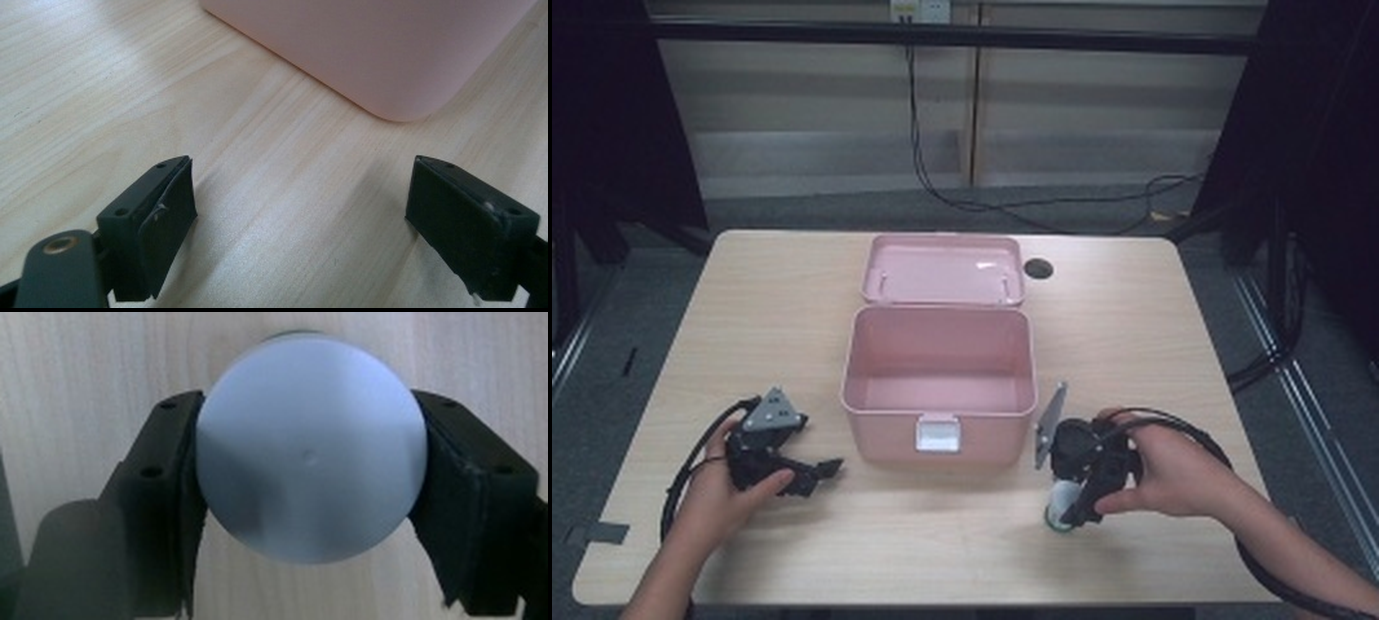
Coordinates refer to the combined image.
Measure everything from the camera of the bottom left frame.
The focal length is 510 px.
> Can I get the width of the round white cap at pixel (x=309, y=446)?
About 3.4 centimetres
